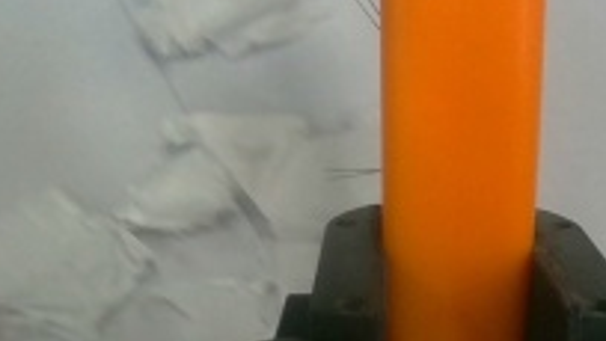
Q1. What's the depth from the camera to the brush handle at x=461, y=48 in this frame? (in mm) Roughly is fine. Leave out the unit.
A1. 81

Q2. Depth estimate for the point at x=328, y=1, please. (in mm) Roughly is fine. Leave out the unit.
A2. 250

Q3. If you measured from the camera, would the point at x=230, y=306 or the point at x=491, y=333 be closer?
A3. point at x=491, y=333

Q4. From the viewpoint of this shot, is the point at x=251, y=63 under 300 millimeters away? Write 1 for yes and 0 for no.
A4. 1

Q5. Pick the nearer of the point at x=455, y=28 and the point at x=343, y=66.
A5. point at x=455, y=28

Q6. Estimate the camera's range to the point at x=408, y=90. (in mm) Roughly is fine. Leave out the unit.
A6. 84

